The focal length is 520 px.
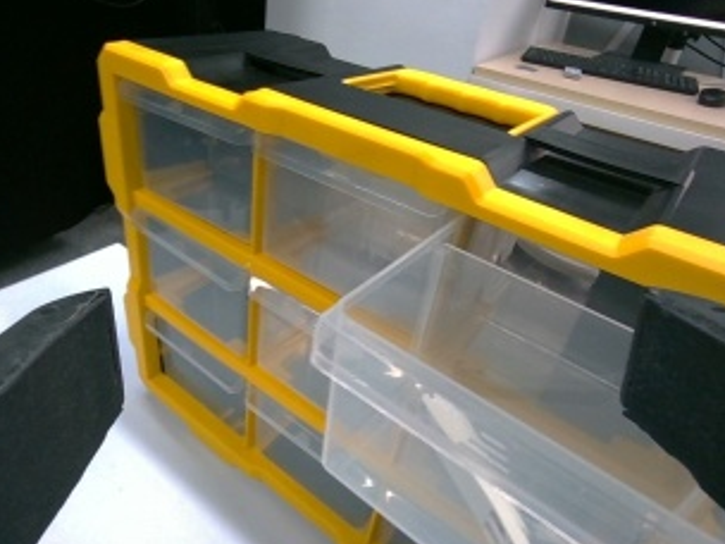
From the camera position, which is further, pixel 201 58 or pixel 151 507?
pixel 151 507

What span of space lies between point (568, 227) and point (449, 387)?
0.095 meters

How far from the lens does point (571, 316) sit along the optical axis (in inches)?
7.44

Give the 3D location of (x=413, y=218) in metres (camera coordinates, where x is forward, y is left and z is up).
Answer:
(0.229, -0.022, 0.023)

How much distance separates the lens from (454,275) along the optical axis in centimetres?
21.2

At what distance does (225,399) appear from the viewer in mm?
420

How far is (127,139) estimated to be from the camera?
34.5 cm

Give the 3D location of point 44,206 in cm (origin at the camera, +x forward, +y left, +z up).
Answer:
(136.7, 88.3, 18.2)

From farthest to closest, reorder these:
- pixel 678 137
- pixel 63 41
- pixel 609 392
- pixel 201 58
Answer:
pixel 63 41 → pixel 678 137 → pixel 201 58 → pixel 609 392

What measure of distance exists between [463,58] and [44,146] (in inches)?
43.82

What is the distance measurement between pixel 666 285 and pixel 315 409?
0.746 feet

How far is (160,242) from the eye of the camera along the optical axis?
0.356m

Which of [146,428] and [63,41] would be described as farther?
[63,41]

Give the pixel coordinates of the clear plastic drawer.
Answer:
[485, 425]

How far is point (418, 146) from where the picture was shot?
223 mm

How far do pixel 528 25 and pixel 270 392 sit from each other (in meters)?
1.490

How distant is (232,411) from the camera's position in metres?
0.421

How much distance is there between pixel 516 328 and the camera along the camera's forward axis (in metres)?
0.208
